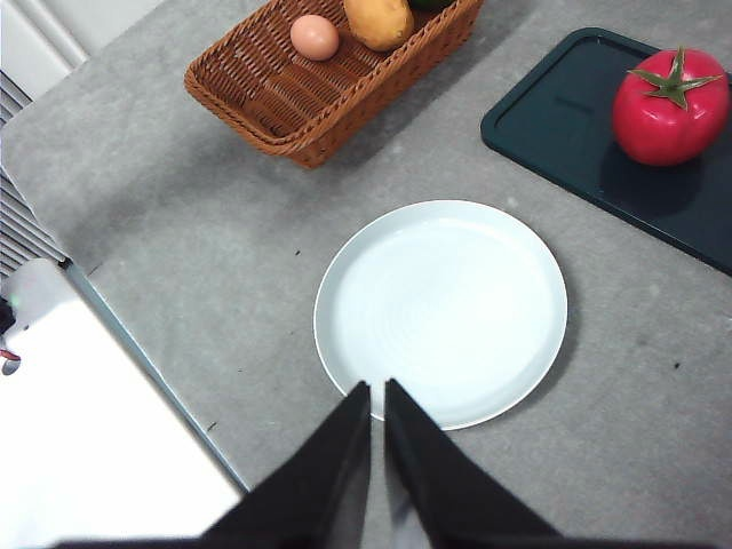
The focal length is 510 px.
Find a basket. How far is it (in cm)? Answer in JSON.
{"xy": [295, 108], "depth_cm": 53.8}
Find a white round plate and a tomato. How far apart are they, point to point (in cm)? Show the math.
White round plate: pixel (443, 297), depth ≈ 39.3 cm
Tomato: pixel (671, 102), depth ≈ 35.5 cm
Gap across the image ≈ 20.3 cm
Depth gap = 39.3 - 35.5 = 3.8 cm
Straight-line distance = √(gap across the image² + depth gap²) = √(20.3² + 3.8²) = 20.7 cm
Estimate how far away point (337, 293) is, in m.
0.413
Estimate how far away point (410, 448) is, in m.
0.088
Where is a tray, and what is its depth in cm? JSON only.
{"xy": [550, 125], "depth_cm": 44.9}
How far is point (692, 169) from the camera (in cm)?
39.3
